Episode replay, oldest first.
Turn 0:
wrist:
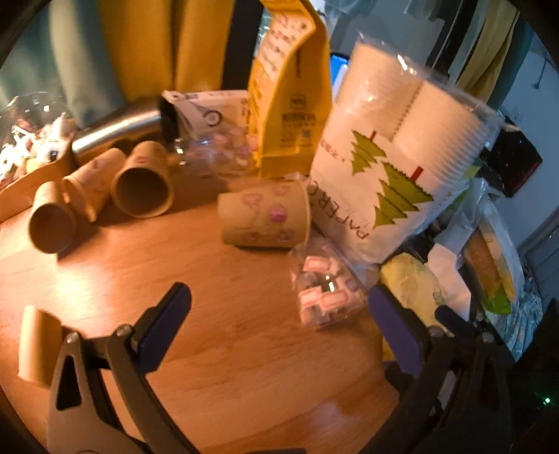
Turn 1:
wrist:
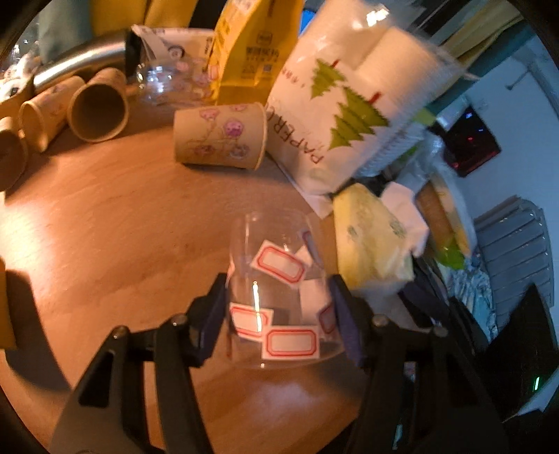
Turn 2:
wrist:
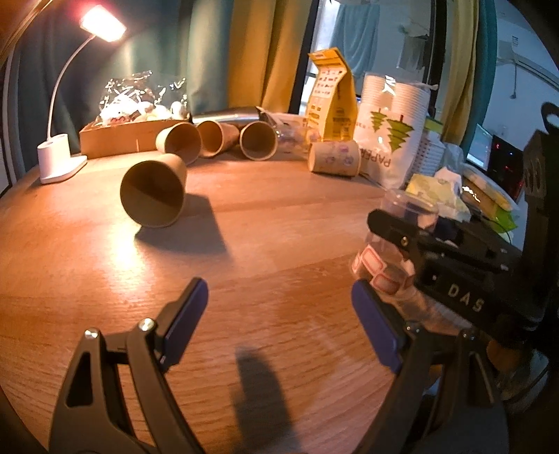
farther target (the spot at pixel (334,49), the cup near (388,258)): spot at pixel (334,49)
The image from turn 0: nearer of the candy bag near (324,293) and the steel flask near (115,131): candy bag
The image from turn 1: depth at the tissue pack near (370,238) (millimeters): 220
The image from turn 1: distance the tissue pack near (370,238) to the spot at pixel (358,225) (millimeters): 22
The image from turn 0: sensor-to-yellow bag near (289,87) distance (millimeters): 205
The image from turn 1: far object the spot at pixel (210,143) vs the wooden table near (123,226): spot at pixel (210,143)
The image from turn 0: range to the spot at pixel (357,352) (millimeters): 190
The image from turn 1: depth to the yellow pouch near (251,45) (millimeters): 192
